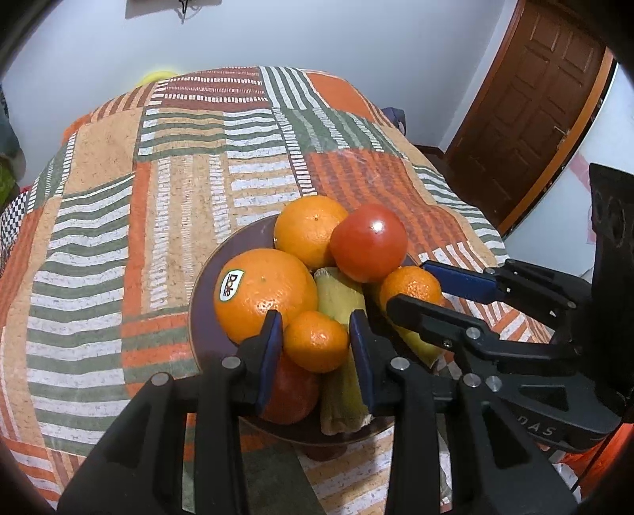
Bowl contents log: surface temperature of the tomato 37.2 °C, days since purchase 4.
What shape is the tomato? Round
What's the range from the camera to the patchwork cloth at pixel (x=167, y=206)? Report lengths in mm. Just the number. 215
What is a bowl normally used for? Holding food
Need depth of the point at (x=216, y=82) from the camera. Report lengths in mm. Just the number. 321
What's the range from the camera to the point at (x=123, y=283)? Report lengths in mm. Just the number. 161
Which one is closer up, the small mandarin at pixel (x=316, y=342) or the point at (x=421, y=369)? point at (x=421, y=369)
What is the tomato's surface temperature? The tomato's surface temperature is 37.2 °C.
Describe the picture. Black gripper jaws reach toward a dark bowl of oranges, a tomato and other produce on a table with a striped patchwork cloth, with a brown door in the background.
